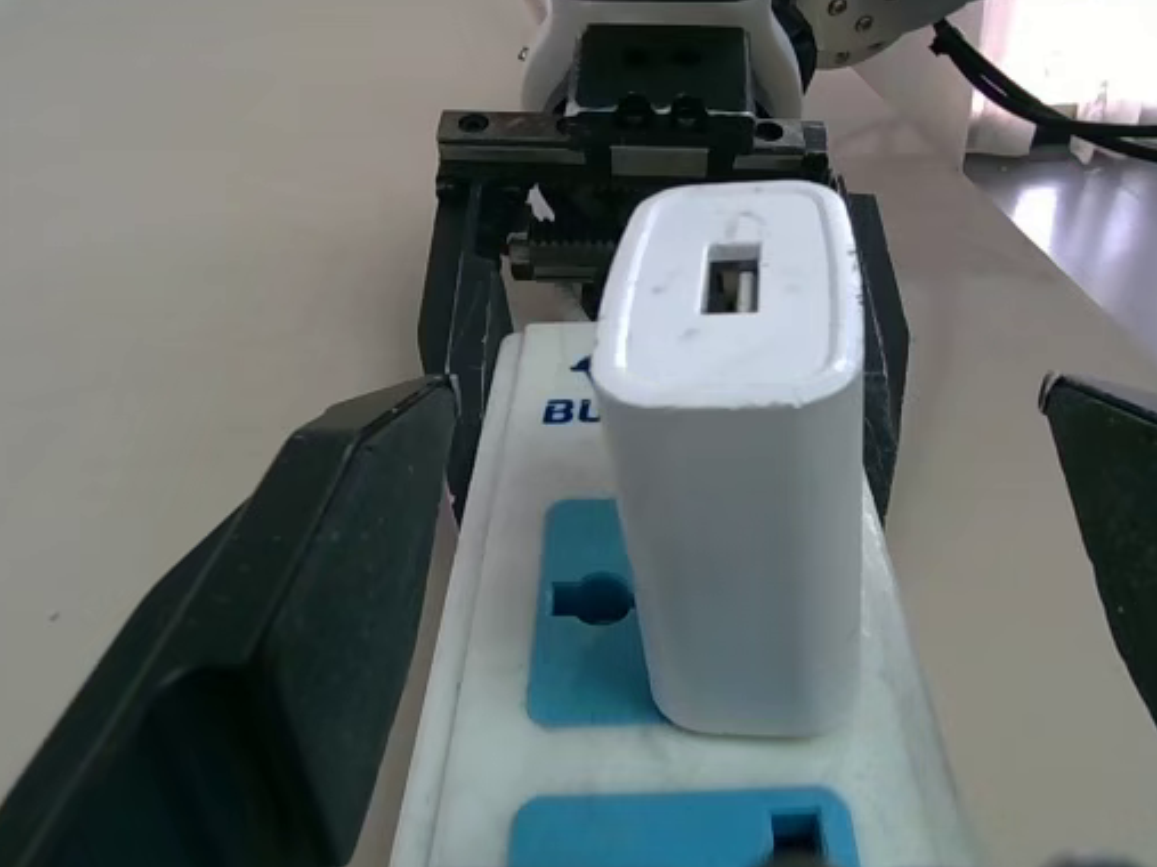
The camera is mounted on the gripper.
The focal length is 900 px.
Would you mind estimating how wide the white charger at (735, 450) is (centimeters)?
Best guess: 2.3cm.
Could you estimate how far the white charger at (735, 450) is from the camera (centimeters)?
The white charger at (735, 450) sits about 7.8cm away.
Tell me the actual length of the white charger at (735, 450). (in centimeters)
Approximately 6.0cm.
